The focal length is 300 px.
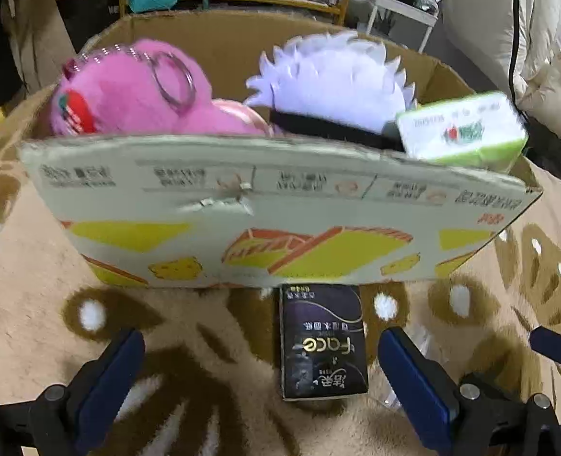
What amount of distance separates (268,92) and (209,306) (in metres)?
0.12

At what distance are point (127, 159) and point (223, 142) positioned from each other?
0.03m

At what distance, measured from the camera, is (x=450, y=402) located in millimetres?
61

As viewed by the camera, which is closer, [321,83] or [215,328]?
[321,83]

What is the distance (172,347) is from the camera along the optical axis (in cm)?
14.6

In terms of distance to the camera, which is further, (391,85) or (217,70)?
(217,70)

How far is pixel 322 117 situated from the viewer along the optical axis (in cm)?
11.5

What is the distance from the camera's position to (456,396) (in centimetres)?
6.2

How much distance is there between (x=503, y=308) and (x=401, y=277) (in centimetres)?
13.1

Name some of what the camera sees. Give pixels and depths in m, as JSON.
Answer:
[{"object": "dark tissue pack", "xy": [321, 341], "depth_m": 0.147}, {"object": "white spiky plush", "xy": [333, 77], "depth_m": 0.109}, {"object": "cardboard box", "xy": [266, 202], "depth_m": 0.104}, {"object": "green tissue pack", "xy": [463, 130], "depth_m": 0.093}, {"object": "pink plush", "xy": [132, 97], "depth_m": 0.079}]

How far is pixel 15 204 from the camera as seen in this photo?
177 mm

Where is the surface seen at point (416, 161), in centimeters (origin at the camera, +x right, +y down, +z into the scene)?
(4.6, -2.3, 9.2)

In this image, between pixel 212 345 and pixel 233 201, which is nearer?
pixel 233 201

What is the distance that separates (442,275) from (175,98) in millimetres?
209

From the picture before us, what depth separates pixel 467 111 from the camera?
93 millimetres

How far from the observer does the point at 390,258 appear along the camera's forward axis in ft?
0.52

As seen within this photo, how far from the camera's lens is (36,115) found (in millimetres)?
72

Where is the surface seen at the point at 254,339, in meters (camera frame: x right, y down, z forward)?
(-0.014, 0.063, 0.160)
